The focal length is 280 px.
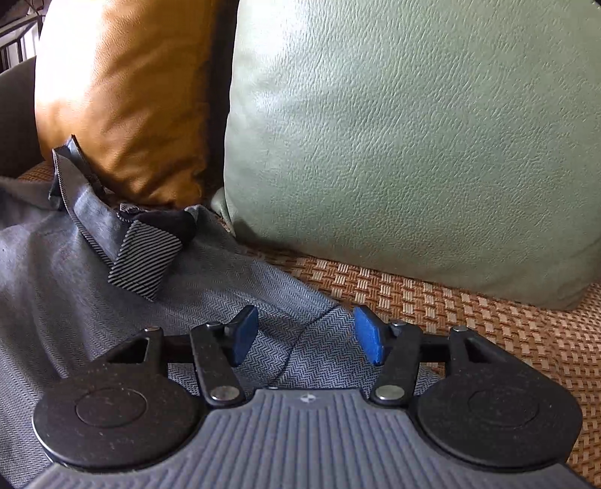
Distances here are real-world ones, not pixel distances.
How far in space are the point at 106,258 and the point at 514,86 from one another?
0.911ft

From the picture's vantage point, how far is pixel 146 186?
0.756 ft

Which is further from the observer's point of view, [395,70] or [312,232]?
[312,232]

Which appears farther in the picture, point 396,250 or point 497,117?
point 396,250

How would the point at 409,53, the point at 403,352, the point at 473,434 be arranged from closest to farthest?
the point at 473,434 < the point at 403,352 < the point at 409,53

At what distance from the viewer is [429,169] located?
0.15m

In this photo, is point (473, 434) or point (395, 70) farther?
point (395, 70)

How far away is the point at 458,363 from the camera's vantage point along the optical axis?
6.7 cm

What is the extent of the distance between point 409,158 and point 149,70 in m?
0.24

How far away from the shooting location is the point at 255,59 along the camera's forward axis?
0.493 ft

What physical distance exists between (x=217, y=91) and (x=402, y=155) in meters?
0.20

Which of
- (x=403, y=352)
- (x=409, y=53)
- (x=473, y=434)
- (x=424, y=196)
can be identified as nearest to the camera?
(x=473, y=434)

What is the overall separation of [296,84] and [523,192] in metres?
0.15

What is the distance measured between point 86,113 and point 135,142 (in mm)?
80

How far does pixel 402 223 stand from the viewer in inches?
6.73

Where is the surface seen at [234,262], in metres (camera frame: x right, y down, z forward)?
(-0.049, 0.005, 0.183)

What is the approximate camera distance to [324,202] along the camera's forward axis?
0.18 m

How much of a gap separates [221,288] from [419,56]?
0.18 meters

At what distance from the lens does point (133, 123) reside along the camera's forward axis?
213 millimetres

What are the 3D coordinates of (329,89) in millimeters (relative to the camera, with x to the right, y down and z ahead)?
(13, -95, 141)

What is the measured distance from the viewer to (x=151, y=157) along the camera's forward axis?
227 mm

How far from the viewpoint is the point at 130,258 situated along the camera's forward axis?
15.1 cm

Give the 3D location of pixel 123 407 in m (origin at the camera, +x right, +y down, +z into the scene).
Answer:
(-0.041, 0.034, 0.045)
